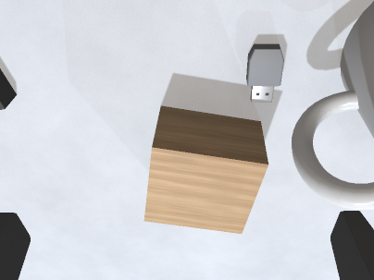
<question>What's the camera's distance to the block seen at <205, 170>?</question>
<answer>19.4cm</answer>
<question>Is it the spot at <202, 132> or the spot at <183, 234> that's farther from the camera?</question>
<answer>the spot at <183, 234></answer>
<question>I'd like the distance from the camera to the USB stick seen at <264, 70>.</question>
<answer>19.0cm</answer>
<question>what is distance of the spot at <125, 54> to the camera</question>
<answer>20.0cm</answer>
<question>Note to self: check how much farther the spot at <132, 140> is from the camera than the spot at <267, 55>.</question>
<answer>5.1cm</answer>
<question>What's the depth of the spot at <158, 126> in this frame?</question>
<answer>20.2cm</answer>
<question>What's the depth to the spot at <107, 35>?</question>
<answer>19.4cm</answer>
